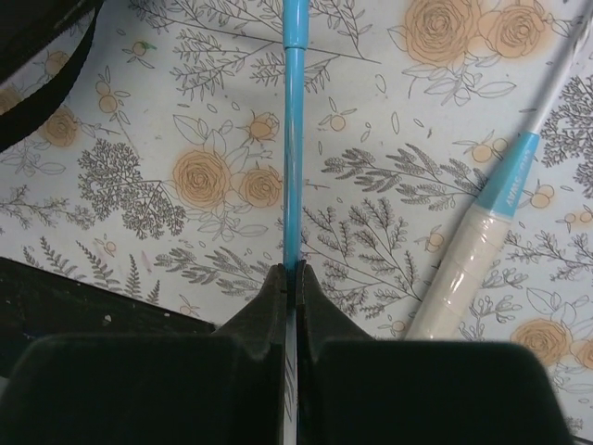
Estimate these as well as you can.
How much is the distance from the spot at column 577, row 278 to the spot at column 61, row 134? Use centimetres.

Looks like 35.9cm.

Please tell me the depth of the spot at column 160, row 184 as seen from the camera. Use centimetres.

25.1cm from the camera.

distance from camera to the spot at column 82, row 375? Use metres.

Close to 0.032m.

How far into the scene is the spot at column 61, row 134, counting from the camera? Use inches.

It's 9.8in away.

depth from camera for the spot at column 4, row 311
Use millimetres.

302mm from the camera.

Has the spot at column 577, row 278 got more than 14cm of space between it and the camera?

Yes

